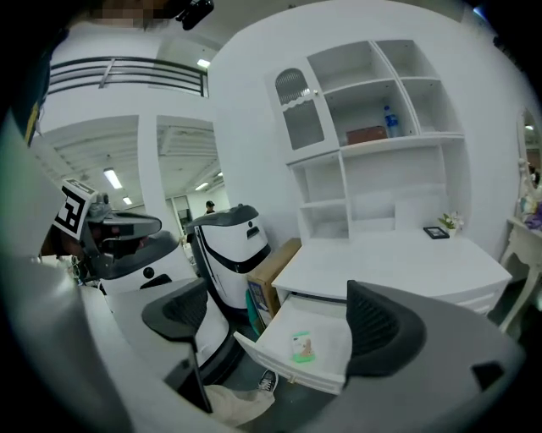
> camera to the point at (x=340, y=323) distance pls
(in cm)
about 41.8 cm
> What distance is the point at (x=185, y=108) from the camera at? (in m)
about 1.350 m
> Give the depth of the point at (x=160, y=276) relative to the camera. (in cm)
about 49.6 cm
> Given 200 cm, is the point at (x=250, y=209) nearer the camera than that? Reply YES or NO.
YES
